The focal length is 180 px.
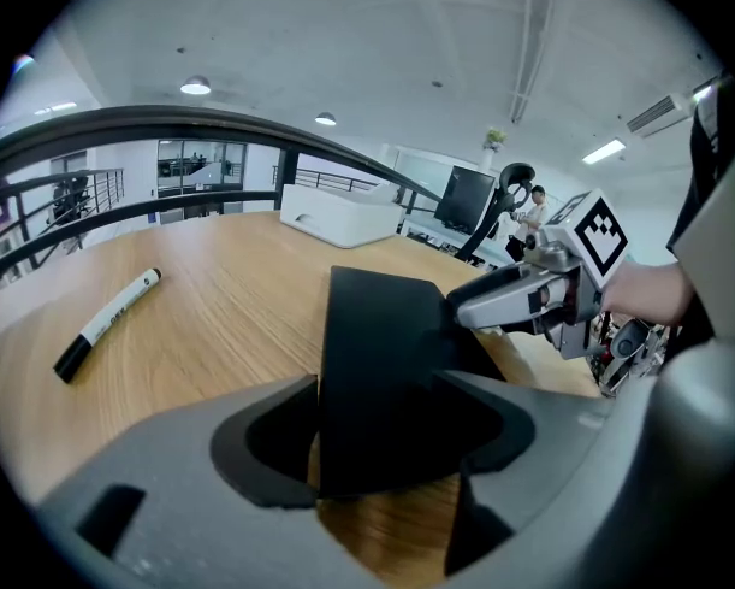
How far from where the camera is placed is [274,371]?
112 millimetres

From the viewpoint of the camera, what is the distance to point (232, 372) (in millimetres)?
101

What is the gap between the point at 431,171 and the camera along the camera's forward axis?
430.2 centimetres

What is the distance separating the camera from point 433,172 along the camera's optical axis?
14.096ft

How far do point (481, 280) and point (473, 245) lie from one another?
0.506 meters

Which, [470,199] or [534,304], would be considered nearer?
[534,304]

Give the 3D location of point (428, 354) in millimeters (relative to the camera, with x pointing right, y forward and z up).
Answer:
(46, 129, -45)

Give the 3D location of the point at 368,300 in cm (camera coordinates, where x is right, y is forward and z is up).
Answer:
(0.1, 15.4, -0.5)

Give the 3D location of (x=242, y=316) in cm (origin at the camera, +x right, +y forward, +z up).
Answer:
(-11.0, 14.2, -2.0)

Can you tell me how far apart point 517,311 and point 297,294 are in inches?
8.43

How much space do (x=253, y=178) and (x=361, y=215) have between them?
762.6 centimetres

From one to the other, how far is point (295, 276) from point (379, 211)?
0.246 m

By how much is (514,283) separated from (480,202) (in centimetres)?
138.6

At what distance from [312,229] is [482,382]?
35.6 centimetres

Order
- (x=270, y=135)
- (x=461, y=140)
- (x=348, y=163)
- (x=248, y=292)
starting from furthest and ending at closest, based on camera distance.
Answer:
(x=461, y=140) → (x=348, y=163) → (x=270, y=135) → (x=248, y=292)

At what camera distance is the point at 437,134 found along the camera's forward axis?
3.332 metres

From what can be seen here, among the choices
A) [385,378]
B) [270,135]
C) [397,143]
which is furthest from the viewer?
[397,143]

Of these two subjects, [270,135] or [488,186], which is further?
[488,186]

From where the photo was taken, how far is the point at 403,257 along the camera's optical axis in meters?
0.373

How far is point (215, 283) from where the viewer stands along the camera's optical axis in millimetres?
164

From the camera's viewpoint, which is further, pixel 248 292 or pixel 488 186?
pixel 488 186

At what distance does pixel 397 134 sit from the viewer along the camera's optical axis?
3692mm

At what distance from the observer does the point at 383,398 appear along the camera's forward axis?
0.103 m
